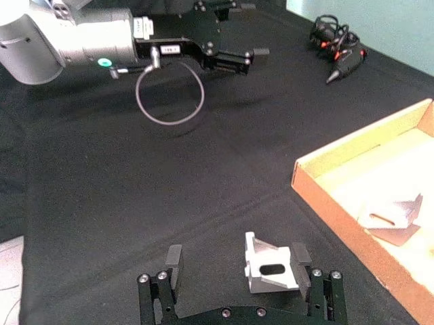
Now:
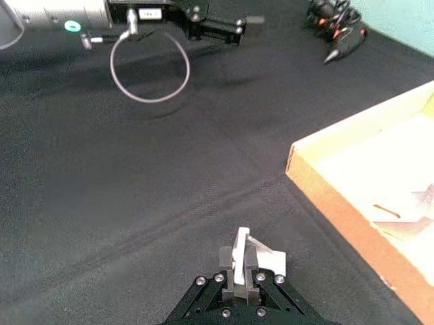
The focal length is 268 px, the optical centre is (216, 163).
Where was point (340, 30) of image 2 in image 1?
[340, 52]
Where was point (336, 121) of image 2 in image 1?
[338, 138]
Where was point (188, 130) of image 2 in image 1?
[204, 148]
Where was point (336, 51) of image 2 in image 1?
[337, 71]
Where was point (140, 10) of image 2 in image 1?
[162, 47]
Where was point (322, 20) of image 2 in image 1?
[324, 43]
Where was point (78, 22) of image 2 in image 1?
[109, 59]
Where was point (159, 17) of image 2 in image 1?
[178, 51]
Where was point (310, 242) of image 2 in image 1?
[313, 247]
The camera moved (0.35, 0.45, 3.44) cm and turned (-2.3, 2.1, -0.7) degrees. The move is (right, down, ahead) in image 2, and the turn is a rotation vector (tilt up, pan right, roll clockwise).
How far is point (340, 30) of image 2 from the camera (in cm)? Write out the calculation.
In image 1: (340, 52)
Lens distortion: small
Without the rotation = (340, 52) rotated by (2.3, -2.1, 0.7) degrees = (332, 43)
Parallax in y = 43 - 30 = 13 px
Pixels from centre = 43 - 163 = -120 px
Depth = (focal length * move down - pixels from centre * move ahead) / parallax = (268 * 0.45 - (-120) * 3.44) / 13 = (120.6 - (-412.8)) / 13 = 533.4 / 13 = 41.0 cm
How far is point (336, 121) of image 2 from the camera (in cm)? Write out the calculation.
In image 1: (338, 138)
Lens distortion: small
Without the rotation = (338, 138) rotated by (2.3, -2.1, 0.7) degrees = (327, 129)
Parallax in x = 327 - 336 = -9 px, too small to triangulate
Depth ≈ 30.8 cm
